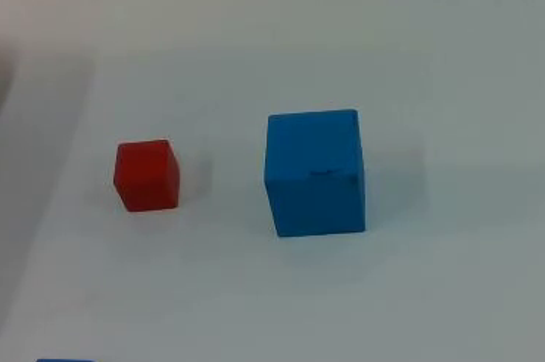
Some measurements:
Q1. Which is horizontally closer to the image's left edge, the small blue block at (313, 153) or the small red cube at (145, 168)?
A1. the small red cube

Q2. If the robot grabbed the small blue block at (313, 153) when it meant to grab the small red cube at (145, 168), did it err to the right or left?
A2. right

